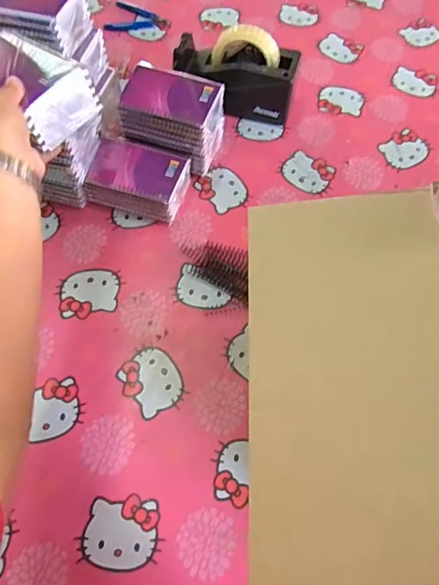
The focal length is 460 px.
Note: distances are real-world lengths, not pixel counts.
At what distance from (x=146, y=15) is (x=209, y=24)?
12.8 cm

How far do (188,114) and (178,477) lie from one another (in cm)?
47.0

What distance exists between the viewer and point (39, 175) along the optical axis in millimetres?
419

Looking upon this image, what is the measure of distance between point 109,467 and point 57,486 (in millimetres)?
59

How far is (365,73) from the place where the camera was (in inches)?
33.02

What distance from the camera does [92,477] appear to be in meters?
0.529

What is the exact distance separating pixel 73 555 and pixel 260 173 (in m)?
0.573

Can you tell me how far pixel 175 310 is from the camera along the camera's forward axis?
24.66 inches

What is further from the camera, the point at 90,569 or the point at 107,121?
the point at 107,121

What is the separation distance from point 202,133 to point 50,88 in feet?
0.778

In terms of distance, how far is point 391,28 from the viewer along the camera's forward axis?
897mm

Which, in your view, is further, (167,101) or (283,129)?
(283,129)

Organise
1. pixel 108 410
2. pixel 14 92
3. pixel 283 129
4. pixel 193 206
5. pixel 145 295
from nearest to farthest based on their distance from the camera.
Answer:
pixel 14 92
pixel 108 410
pixel 145 295
pixel 193 206
pixel 283 129

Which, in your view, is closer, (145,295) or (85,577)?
(85,577)

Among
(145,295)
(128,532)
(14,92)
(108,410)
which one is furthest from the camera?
(145,295)

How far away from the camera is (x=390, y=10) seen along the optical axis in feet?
3.031

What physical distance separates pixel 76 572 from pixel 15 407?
0.863 feet

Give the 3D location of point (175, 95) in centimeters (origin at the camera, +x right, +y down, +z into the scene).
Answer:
(-6.2, -27.6, 64.3)

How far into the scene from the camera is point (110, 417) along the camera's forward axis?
55.9cm

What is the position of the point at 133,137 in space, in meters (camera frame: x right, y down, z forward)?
(-0.129, -0.232, 0.691)

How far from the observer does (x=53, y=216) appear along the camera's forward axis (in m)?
0.688

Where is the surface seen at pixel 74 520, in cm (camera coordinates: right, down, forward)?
(-16.0, 25.2, 51.1)

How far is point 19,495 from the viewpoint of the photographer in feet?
1.684
